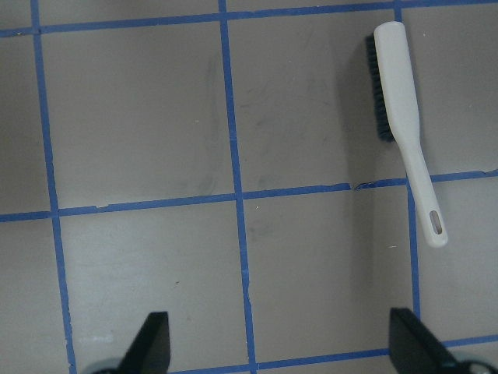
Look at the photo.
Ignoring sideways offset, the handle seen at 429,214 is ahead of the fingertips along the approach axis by 26.3 cm.
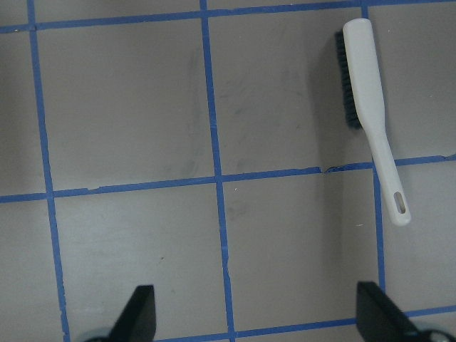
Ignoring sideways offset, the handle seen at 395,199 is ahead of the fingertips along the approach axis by 26.3 cm.
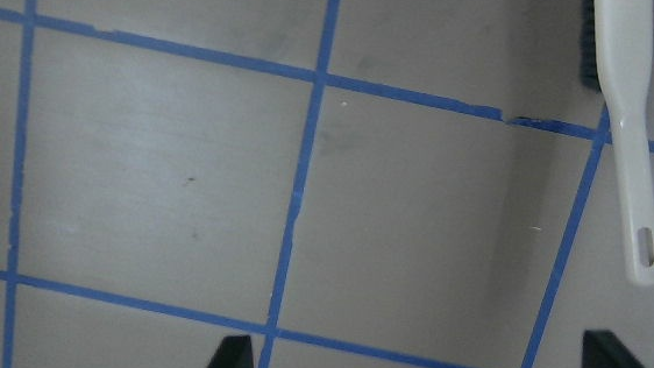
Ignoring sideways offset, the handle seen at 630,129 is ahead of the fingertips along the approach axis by 23.2 cm.
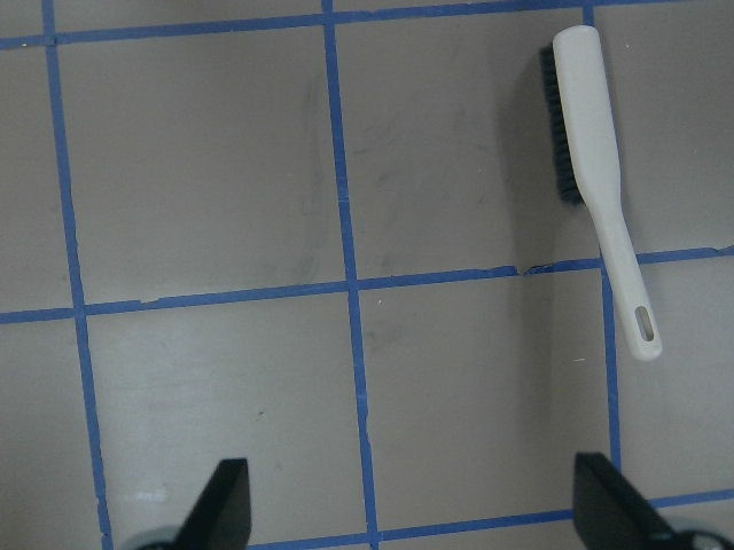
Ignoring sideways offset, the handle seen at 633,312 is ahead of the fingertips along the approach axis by 25.9 cm.
